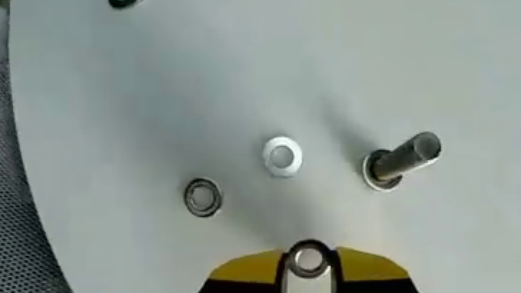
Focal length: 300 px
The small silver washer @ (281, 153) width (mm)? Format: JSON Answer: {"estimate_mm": 18}
